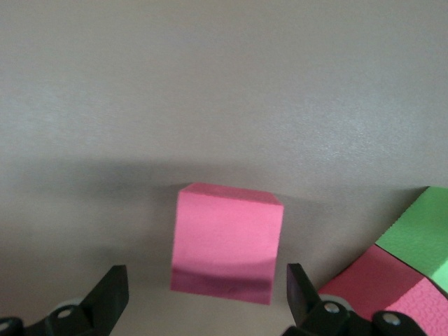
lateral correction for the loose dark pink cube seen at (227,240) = right
